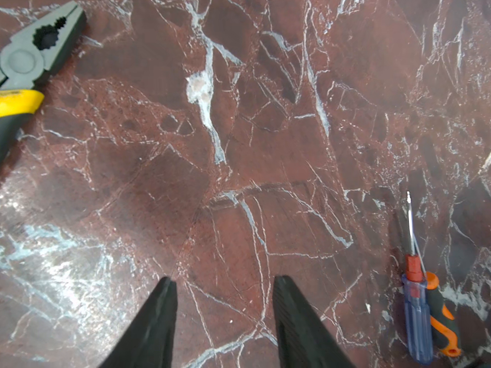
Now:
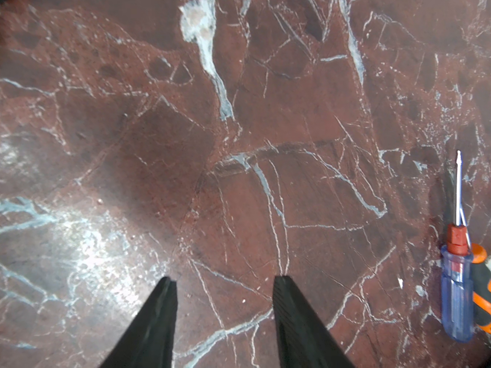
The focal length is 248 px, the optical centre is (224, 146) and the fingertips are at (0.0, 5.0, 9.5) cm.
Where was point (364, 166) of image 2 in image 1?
[332, 203]
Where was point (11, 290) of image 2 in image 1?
[33, 306]
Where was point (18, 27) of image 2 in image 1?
[64, 91]
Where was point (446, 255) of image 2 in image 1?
[406, 282]
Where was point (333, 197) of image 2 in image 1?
[307, 229]
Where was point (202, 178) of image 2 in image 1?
[198, 211]
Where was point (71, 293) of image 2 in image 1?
[84, 310]
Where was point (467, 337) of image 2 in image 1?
[429, 360]
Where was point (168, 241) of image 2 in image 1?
[168, 265]
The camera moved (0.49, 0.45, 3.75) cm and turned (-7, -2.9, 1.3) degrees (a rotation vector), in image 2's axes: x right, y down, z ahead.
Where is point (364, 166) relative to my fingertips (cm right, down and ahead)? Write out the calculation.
In image 1: (332, 203)
Lens distortion: small
With the camera's turn undone = (332, 203) rotated by (7, 2.9, -1.3) degrees = (346, 170)
Parallax in x = 346 - 364 = -18 px
Pixels from centre = 346 - 224 = 122 px
Depth = (focal length * move right - pixels from centre * move ahead) / parallax = (248 * 0.49 - 122 * 3.75) / (-18) = (121.52 - 457.5) / (-18) = -335.98 / (-18) = 18.7 cm
Right of the camera = (x - centre x) * depth / focal length = (364 - 224) * 18.7 / 248 = 10.6 cm
Down from the camera = (y - centre y) * depth / focal length = (166 - 146) * 18.7 / 248 = 1.5 cm
Offset = (right, down, depth) - fingertips = (10.6, 1.5, 18.7) - (0.0, 5.0, 9.5) = (10.6, -3.5, 9.2) cm
Is that point where the fingertips would close? no
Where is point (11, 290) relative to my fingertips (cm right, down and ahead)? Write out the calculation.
In image 1: (33, 306)
Lens distortion: small
With the camera's turn undone = (33, 306) rotated by (7, 2.9, -1.3) degrees = (67, 265)
Parallax in x = 67 - 11 = 56 px
Pixels from centre = 67 - 224 = -157 px
Depth = (focal length * move right - pixels from centre * move ahead) / parallax = (248 * 0.49 - (-157) * 3.75) / 56 = (121.52 - (-588.75)) / 56 = 710.27 / 56 = 12.7 cm
Right of the camera ~ -11.0 cm
Down from the camera ~ 6.9 cm
Offset = (right, down, depth) - fingertips = (-11.0, 6.9, 12.7) - (0.0, 5.0, 9.5) = (-11.0, 1.9, 3.2) cm
Is that point where the fingertips would close? no
